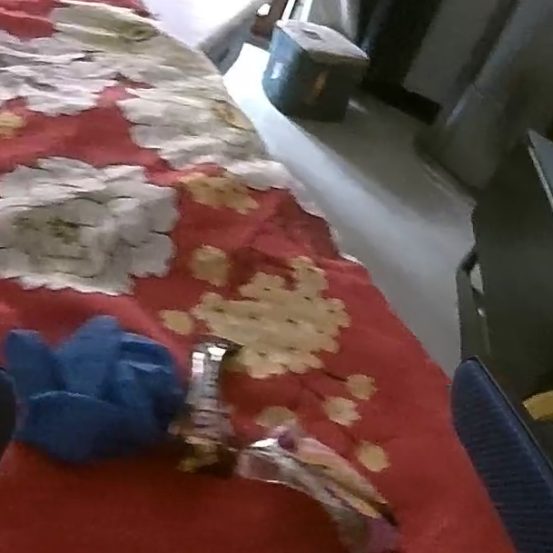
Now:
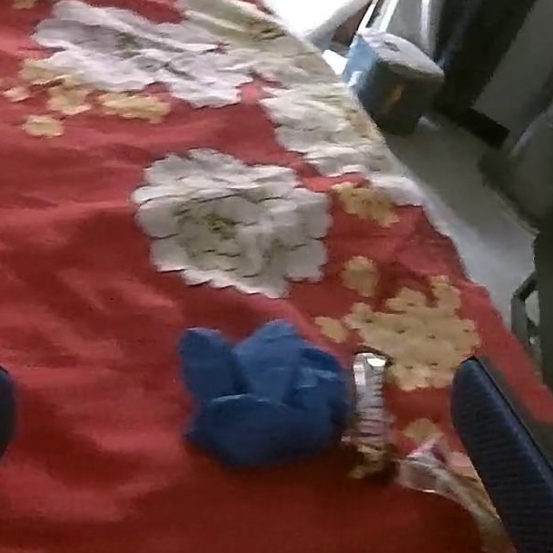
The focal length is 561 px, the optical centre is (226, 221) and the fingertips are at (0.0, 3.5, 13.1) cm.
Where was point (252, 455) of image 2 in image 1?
[76, 450]
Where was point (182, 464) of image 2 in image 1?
[12, 462]
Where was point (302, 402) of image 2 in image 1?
[120, 396]
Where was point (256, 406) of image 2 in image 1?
[70, 401]
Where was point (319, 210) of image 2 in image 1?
[165, 204]
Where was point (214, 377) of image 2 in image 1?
[32, 376]
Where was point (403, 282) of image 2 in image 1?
[259, 268]
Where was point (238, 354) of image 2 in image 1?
[57, 352]
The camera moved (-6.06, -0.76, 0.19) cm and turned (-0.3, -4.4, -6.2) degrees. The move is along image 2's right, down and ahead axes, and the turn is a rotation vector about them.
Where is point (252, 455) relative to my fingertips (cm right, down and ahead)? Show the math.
Same point in image 1: (76, 450)
Lens distortion: too large to triangulate
Depth ≈ 19.6 cm
Right of the camera ≈ 1.0 cm
Down from the camera ≈ 8.7 cm
From the fingertips = (right, down, depth) - fingertips = (1.0, 8.7, 19.6) - (0.0, 3.5, 13.1) = (1.0, 5.2, 6.5) cm
Is that point where the fingertips would close? no
